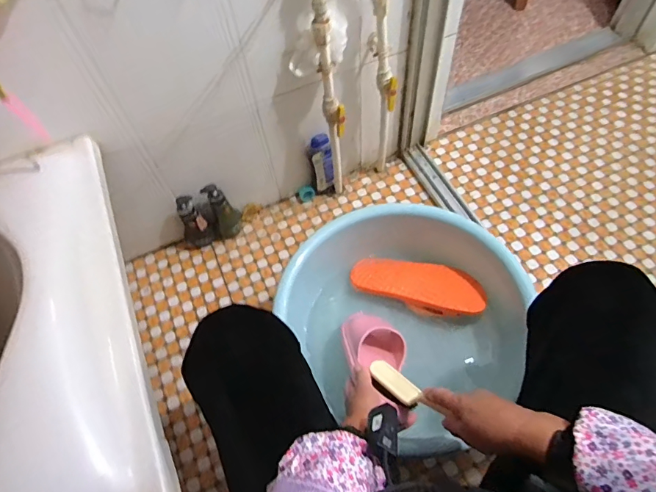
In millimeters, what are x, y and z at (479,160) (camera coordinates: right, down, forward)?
(431, -244, 1249)

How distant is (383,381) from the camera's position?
25.93 inches

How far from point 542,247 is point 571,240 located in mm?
71

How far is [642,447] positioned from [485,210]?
2.711ft

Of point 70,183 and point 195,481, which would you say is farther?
point 195,481

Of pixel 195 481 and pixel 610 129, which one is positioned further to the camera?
pixel 610 129

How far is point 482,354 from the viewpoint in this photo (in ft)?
2.727

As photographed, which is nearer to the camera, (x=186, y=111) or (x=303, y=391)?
(x=303, y=391)

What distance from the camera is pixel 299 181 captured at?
122.9 centimetres

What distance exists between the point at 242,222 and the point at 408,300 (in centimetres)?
58.6

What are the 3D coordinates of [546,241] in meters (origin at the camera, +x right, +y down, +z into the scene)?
(0.539, -0.012, 1.083)

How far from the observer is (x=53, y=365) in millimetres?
548

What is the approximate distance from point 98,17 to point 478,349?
2.883 feet

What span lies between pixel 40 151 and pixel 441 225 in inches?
31.15

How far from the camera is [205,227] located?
1.142 m

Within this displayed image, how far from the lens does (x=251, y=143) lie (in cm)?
104.5

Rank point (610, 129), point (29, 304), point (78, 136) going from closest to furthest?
point (29, 304) → point (78, 136) → point (610, 129)

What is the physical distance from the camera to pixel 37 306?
582 mm

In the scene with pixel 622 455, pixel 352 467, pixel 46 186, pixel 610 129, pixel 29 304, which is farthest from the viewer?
pixel 610 129

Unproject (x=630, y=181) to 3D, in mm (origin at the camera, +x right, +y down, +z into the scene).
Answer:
(780, -167, 1131)

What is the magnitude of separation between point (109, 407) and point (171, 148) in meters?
0.615

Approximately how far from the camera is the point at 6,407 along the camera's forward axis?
0.522m

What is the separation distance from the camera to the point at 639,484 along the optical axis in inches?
14.56
